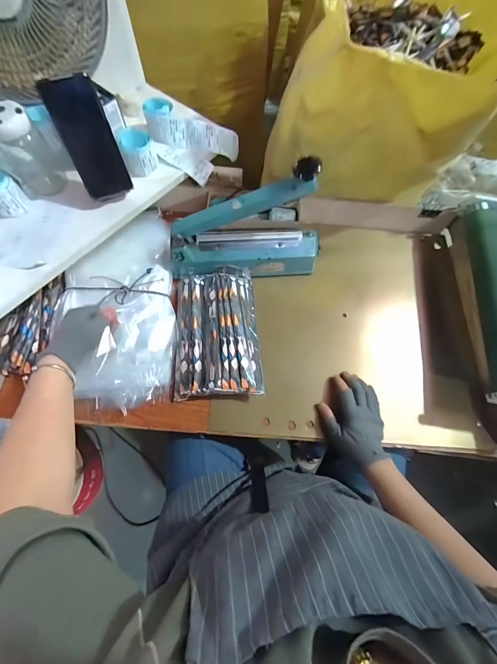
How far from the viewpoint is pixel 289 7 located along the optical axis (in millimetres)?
1296

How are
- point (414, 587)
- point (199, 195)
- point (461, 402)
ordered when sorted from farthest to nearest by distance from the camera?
point (199, 195) > point (461, 402) > point (414, 587)

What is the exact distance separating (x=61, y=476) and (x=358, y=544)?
0.302 m

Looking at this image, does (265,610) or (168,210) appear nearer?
(265,610)

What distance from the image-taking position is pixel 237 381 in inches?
19.76

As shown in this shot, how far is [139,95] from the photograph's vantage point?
0.639 metres

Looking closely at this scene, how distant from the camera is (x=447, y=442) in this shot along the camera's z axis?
886mm

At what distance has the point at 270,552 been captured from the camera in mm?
244

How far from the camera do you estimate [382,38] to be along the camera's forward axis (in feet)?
1.641

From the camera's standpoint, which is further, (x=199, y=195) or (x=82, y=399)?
(x=199, y=195)

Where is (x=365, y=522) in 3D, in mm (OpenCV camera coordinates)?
(109, 178, 267)

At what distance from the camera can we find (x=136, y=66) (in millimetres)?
601

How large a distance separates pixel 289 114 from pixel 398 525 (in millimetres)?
682

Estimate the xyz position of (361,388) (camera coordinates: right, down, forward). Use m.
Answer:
(0.205, 0.102, 0.519)

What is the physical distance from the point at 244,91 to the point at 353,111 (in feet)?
2.174

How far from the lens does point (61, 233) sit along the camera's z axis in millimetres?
512

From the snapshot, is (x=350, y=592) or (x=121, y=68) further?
(x=121, y=68)

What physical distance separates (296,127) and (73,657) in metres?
0.704

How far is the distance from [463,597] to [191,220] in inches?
22.76

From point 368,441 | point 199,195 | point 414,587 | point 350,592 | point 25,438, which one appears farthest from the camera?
point 199,195

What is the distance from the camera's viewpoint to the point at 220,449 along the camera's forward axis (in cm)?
53.2

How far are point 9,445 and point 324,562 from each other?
0.319 m

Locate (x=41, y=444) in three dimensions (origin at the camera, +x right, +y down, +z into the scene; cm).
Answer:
(-21.8, 11.8, 30.0)
